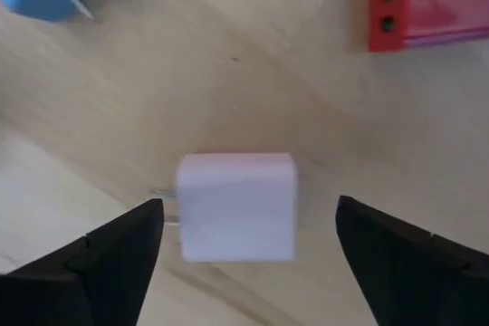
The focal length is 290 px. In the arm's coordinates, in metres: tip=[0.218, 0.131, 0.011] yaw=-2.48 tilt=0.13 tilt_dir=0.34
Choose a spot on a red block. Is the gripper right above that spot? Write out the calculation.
Red block: pixel (439, 23)
Spot straight below the gripper: (253, 211)
Error right in the picture ≈ 0.054 m
Error up in the picture ≈ 0.064 m
Picture right, in the arm's axes = (cos(yaw), sin(yaw)) = (cos(-2.48), sin(-2.48)) = (-0.789, -0.614)
Picture up, in the arm's axes = (-sin(yaw), cos(yaw)) = (0.614, -0.789)
Move = error right × picture right + error up × picture up = 0.054 × (-0.789, -0.614) + 0.064 × (0.614, -0.789) = (-0.003, -0.084) m
Goal = tip + move = (0.218, 0.131) + (-0.003, -0.084) = (0.215, 0.047) m
Length of the move = √((-0.003)² + (-0.084)²) = 0.084 m
Lined up (within 0.02 m)? 0.084 ≥ 0.02, so no
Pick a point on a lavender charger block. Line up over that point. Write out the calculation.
Lavender charger block: pixel (235, 207)
Spot straight below the gripper: (253, 211)
Error right in the picture ≈ -0.007 m
Error up in the picture ≈ 0.003 m
Picture right, in the arm's axes = (cos(yaw), sin(yaw)) = (cos(-2.48), sin(-2.48)) = (-0.789, -0.614)
Picture up, in the arm's axes = (-sin(yaw), cos(yaw)) = (0.614, -0.789)
Move = error right × picture right + error up × picture up = -0.007 × (-0.789, -0.614) + 0.003 × (0.614, -0.789) = (0.007, 0.002) m
Goal = tip + move = (0.218, 0.131) + (0.007, 0.002) = (0.225, 0.133) m
Length of the move = √(0.007² + 0.002²) = 0.007 m
Lined up already (within 0.02 m)? 0.007 < 0.02, so yes
